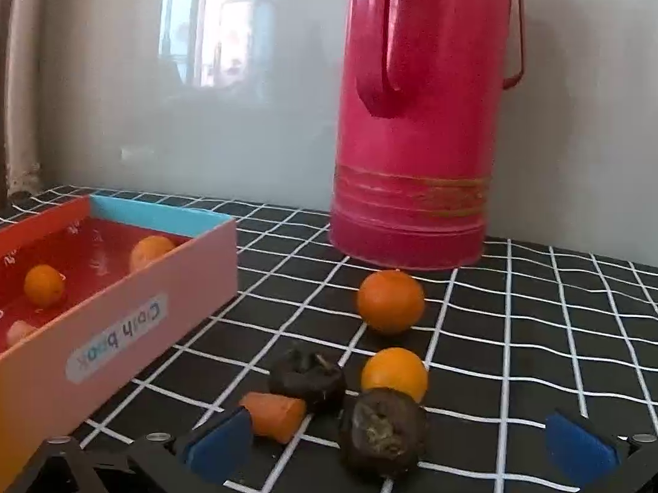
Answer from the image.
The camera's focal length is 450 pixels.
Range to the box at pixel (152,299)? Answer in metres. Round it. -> 0.22 m.
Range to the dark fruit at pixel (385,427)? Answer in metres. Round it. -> 0.18 m.
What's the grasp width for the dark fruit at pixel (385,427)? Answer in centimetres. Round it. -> 4 cm.
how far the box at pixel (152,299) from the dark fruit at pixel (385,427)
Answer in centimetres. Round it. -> 14 cm.
